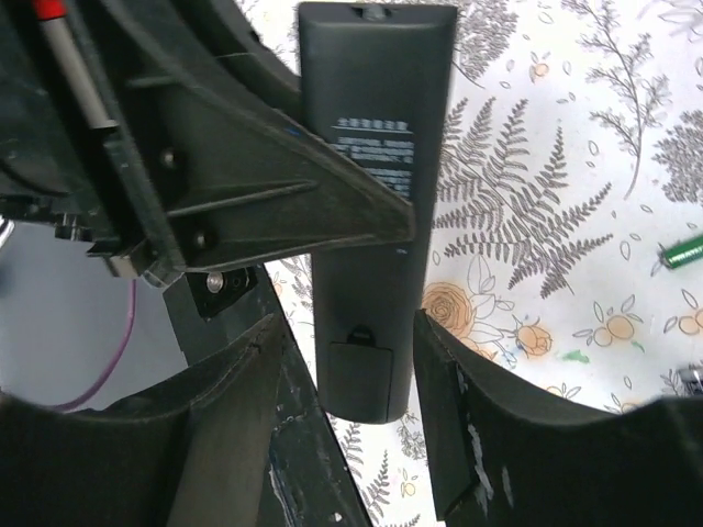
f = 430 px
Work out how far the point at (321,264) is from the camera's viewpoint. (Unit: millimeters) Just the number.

170

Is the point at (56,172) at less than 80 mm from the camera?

No.

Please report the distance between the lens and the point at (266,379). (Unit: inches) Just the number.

4.7

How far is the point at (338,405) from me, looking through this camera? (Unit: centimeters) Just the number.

20.5

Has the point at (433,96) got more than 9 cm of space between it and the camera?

Yes.

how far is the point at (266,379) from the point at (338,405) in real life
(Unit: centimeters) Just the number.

9.4

